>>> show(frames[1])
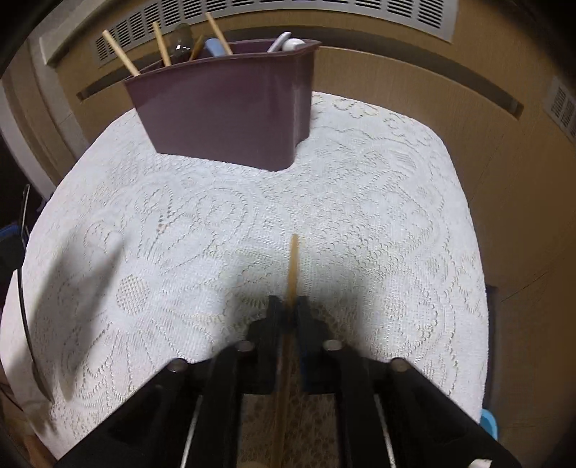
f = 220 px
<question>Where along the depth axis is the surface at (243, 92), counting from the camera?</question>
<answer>12.3 cm</answer>
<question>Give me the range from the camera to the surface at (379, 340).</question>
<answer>11.0 cm</answer>
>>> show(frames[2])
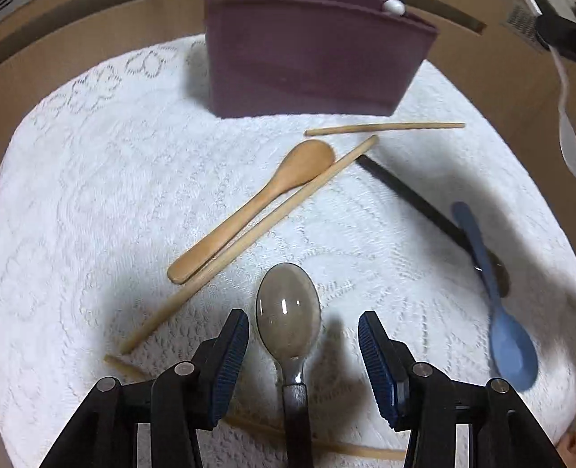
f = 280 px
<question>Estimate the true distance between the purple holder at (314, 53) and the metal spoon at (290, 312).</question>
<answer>16.9 cm</answer>
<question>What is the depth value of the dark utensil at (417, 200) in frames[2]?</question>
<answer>18.9 cm</answer>
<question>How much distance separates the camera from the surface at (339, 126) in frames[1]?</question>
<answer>21.5 cm</answer>
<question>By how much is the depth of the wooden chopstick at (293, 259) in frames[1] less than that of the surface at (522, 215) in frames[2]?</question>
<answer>7.0 cm</answer>
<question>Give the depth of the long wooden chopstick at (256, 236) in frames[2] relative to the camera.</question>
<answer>15.8 cm</answer>
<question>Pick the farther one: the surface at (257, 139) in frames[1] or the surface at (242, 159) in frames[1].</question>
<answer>the surface at (242, 159) in frames[1]</answer>
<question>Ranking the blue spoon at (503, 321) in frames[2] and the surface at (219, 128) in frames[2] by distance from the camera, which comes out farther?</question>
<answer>the surface at (219, 128) in frames[2]</answer>
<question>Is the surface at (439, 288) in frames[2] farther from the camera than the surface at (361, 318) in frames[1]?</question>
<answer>yes</answer>
